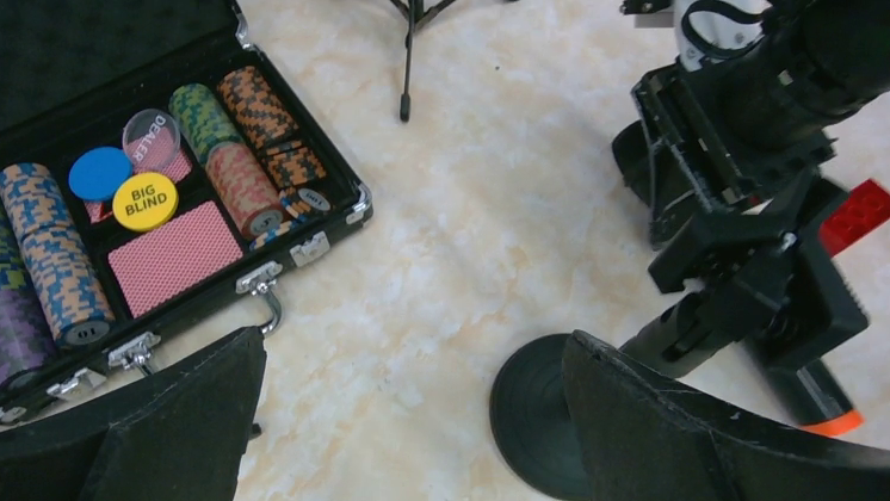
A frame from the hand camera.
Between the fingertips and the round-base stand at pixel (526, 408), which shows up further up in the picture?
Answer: In the picture, the fingertips appear further up.
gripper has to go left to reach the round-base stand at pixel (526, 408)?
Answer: no
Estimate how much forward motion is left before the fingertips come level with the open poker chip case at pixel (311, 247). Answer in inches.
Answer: Roughly 6.8 inches.
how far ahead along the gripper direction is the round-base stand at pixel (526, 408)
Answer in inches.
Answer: 2.8 inches.
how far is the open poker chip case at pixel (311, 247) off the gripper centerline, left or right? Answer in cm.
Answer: Maybe 6.9 centimeters to the left.
